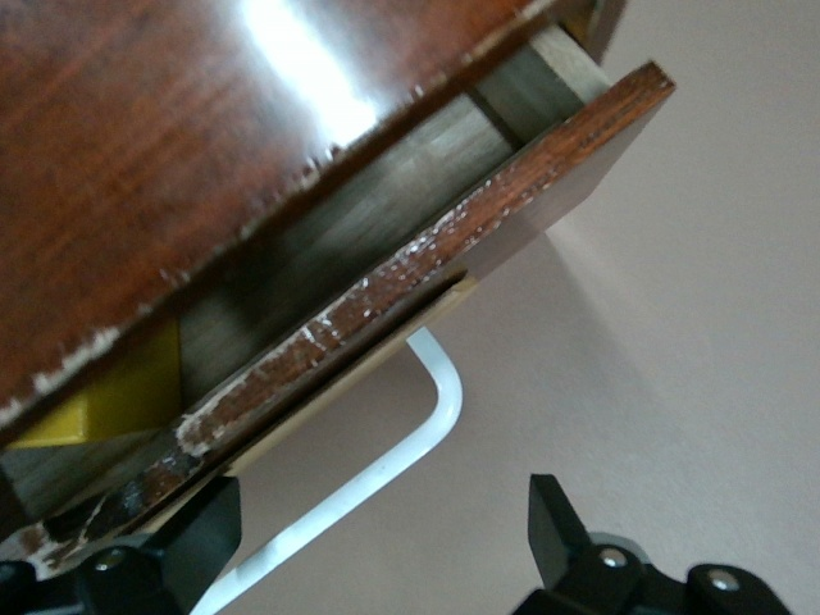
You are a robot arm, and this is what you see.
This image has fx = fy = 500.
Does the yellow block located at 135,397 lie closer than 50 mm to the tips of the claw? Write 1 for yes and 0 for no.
0
